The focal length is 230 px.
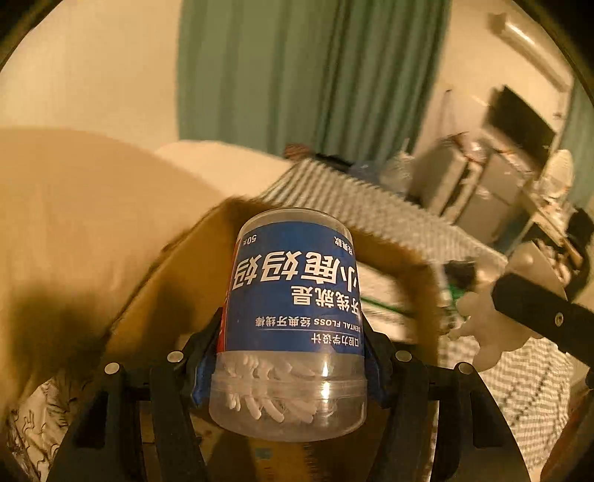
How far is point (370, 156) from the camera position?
6.156ft

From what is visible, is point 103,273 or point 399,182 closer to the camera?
point 103,273

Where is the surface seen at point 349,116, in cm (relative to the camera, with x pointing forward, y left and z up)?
(170.2, -53.2, 120.0)

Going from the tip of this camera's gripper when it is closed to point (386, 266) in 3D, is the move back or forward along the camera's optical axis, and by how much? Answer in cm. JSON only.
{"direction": "forward", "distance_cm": 6.5}

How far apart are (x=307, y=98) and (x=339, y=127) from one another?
44.8 centimetres

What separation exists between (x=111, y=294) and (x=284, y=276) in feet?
0.520

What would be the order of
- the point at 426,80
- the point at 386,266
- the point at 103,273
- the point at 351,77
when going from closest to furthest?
the point at 103,273 < the point at 386,266 < the point at 426,80 < the point at 351,77

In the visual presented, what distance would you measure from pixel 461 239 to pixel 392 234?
0.204 meters

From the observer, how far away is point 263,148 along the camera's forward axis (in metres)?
1.201

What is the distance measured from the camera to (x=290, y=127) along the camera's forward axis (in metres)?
1.461

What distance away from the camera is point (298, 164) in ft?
1.676

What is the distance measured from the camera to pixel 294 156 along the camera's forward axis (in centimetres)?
156.5

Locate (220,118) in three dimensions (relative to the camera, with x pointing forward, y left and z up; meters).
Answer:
(0.791, 0.280, 0.552)

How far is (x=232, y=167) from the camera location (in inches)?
19.99

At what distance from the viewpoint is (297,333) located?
0.247 ft

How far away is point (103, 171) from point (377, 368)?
301 mm

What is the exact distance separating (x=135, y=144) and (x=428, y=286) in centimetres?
67.1

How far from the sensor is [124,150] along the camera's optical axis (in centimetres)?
24.2

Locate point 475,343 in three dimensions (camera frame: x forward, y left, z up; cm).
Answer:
(24.7, -29.3, -14.3)

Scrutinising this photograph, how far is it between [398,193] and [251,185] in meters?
1.324

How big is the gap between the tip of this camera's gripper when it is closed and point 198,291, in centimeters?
11.7

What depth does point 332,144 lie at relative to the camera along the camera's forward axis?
6.361ft

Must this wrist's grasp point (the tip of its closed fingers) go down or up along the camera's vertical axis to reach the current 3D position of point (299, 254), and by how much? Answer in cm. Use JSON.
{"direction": "up", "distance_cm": 3.4}

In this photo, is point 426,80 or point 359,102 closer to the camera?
point 426,80

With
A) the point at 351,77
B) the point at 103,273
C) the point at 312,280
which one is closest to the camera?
the point at 312,280

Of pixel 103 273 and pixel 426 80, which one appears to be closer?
pixel 103 273

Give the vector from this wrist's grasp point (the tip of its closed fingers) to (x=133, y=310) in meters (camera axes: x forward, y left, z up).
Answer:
(0.006, 0.114, -0.008)
